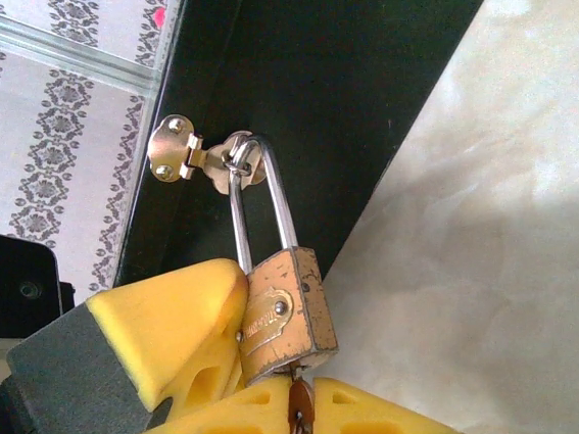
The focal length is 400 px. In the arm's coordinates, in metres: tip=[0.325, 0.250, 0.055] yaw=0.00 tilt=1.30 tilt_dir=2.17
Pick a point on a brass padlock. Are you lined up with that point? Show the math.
Brass padlock: at (286, 316)
Where the gripper would land if lowered straight down: (442, 406)
Error right in the picture ≈ 0.012 m (measured parallel to the ground, though from here the point appears left of the landing spot)
Error up in the picture ≈ 0.016 m
Picture right, in the arm's axes = (cos(yaw), sin(yaw)) = (cos(0.00), sin(0.00)) = (1.000, 0.000)
Picture up, in the arm's axes = (-sin(yaw), cos(yaw)) = (0.000, 1.000)
Move = error right × picture right + error up × picture up = 0.012 × (1.000, 0.000) + 0.016 × (0.000, 1.000) = (0.012, 0.016) m
New position = tip + move = (0.325, 0.250) + (0.012, 0.016) = (0.337, 0.266) m
Distance to move = √(0.012² + 0.016²) = 0.02000 m
Lined up (within 0.02 m)? 0.02000 ≥ 0.02, so no
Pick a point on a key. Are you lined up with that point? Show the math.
Key: at (299, 428)
Where the gripper would land if lowered straight down: (442, 406)
Error right in the picture ≈ 0.008 m (measured parallel to the ground, though from here the point appears left of the landing spot)
Error up in the picture ≈ -0.007 m
Picture right, in the arm's axes = (cos(yaw), sin(yaw)) = (cos(0.00), sin(0.00)) = (1.000, 0.000)
Picture up, in the arm's axes = (-sin(yaw), cos(yaw)) = (0.000, 1.000)
Move = error right × picture right + error up × picture up = 0.008 × (1.000, 0.000) + (-0.007) × (0.000, 1.000) = (0.008, -0.007) m
New position = tip + move = (0.325, 0.250) + (0.008, -0.007) = (0.333, 0.243) m
Distance to move = √(0.008² + (-0.007)²) = 0.011 m
Lined up (within 0.02 m)? 0.011 < 0.02, so yes
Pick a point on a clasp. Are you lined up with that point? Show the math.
Clasp: at (189, 157)
Where the gripper would land if lowered straight down: (442, 406)
Error right in the picture ≈ -0.013 m
Error up in the picture ≈ 0.070 m
Picture right, in the arm's axes = (cos(yaw), sin(yaw)) = (cos(0.00), sin(0.00)) = (1.000, 0.000)
Picture up, in the arm's axes = (-sin(yaw), cos(yaw)) = (0.000, 1.000)
Move = error right × picture right + error up × picture up = -0.013 × (1.000, 0.000) + 0.070 × (0.000, 1.000) = (-0.013, 0.070) m
New position = tip + move = (0.325, 0.250) + (-0.013, 0.070) = (0.312, 0.320) m
Distance to move = √((-0.013)² + 0.070²) = 0.071 m
Lined up (within 0.02 m)? 0.071 ≥ 0.02, so no
